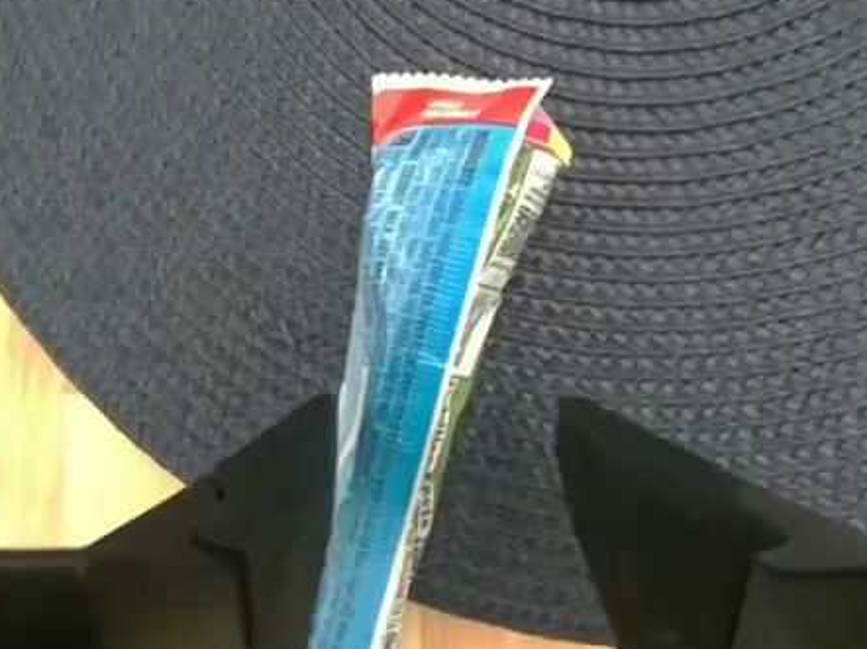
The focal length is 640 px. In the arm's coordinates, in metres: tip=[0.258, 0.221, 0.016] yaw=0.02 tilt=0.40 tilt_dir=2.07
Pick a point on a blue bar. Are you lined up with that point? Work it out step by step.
Blue bar: at (416, 379)
Where the gripper would land: (449, 420)
Offset right in the picture ~ -0.005 m
Offset up in the picture ~ 0.007 m
Picture right, in the arm's axes = (cos(yaw), sin(yaw)) = (cos(0.02), sin(0.02)) = (1.000, 0.020)
Picture up, in the arm's axes = (-sin(yaw), cos(yaw)) = (-0.020, 1.000)
Move = offset right * picture right + offset up * picture up = -0.005 * (1.000, 0.020) + 0.007 * (-0.020, 1.000) = (-0.005, 0.007) m
Goal = tip + move = (0.258, 0.221) + (-0.005, 0.007) = (0.253, 0.228) m
Length of the move = sqrt((-0.005)**2 + 0.007**2) = 0.009 m
Lined up (within 0.02 m)? 0.009 < 0.02, so yes
